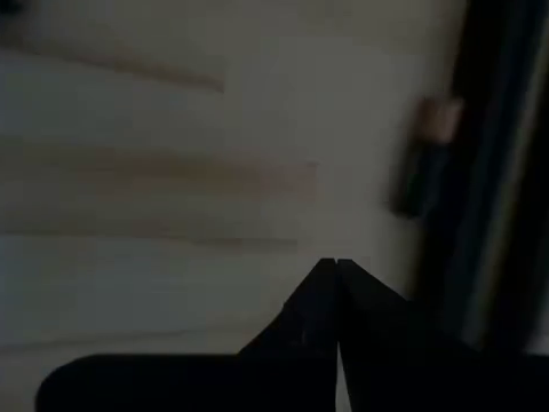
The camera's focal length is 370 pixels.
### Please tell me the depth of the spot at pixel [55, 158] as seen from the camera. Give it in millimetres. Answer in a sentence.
From where the picture was taken, the spot at pixel [55, 158] is about 114 millimetres away.

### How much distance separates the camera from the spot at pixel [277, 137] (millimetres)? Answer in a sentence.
In this image, the depth of the spot at pixel [277, 137] is roughly 132 millimetres.

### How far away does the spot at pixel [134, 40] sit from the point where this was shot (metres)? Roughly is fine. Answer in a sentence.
The range from the camera to the spot at pixel [134, 40] is 0.11 metres.

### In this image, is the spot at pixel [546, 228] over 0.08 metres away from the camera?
Yep.

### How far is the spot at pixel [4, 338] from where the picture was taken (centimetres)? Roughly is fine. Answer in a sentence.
The distance from the camera to the spot at pixel [4, 338] is 12 centimetres.

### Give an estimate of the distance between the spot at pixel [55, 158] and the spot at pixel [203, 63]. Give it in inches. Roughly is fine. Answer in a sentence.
The distance of the spot at pixel [55, 158] from the spot at pixel [203, 63] is about 2 inches.

